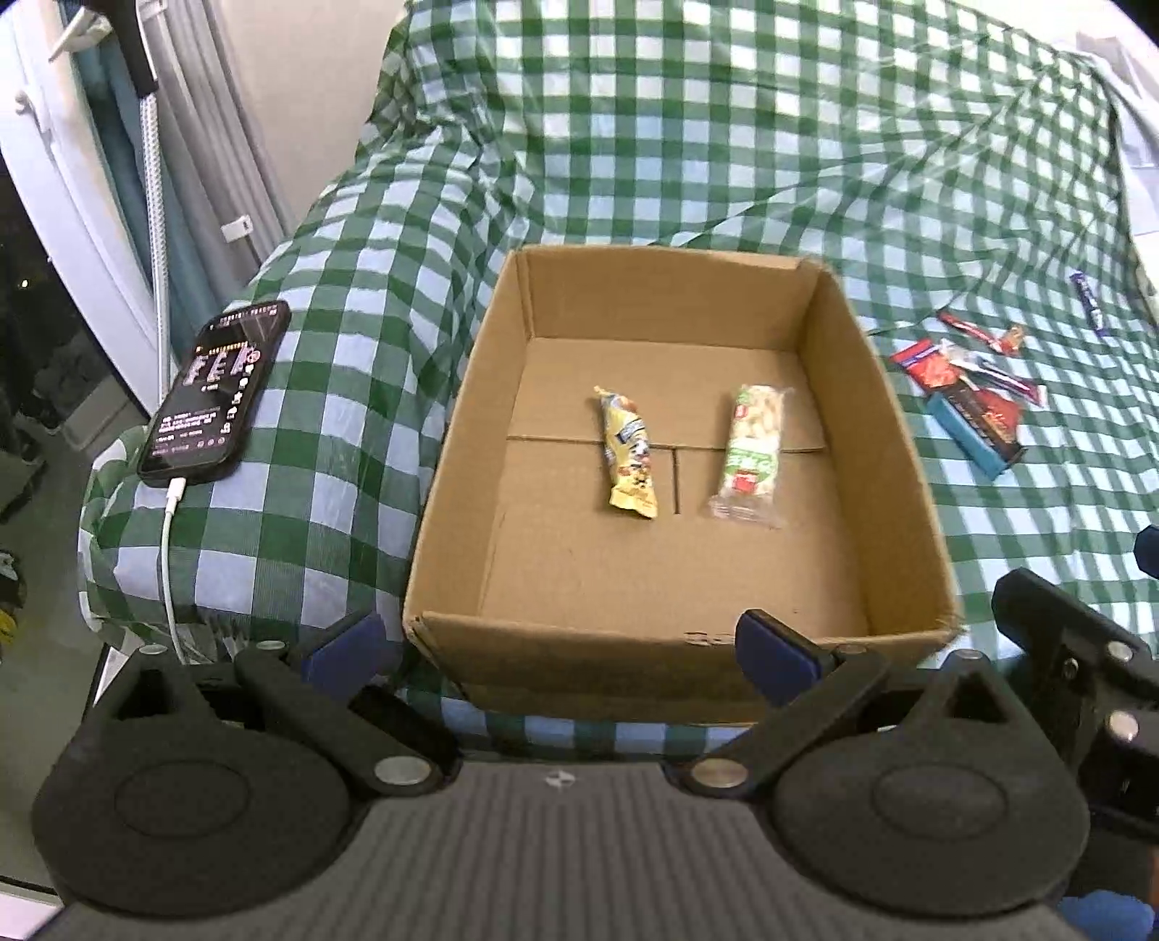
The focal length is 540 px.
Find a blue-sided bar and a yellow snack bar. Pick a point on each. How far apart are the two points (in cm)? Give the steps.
Blue-sided bar: at (978, 426), depth ≈ 40.0 cm
Yellow snack bar: at (626, 455), depth ≈ 37.8 cm
Difference across the image ≈ 35.3 cm
Depth difference = 40.0 − 37.8 = 2.2 cm
Distance = √(difference across the image² + depth difference²) = √(35.3² + 2.2²) = 35.4 cm
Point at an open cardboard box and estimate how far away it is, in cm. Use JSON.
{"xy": [899, 450], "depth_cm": 27.6}
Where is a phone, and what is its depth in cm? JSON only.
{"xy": [215, 395], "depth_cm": 27.5}
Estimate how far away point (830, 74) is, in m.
0.476
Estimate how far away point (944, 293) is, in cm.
51.6
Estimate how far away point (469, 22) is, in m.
0.480
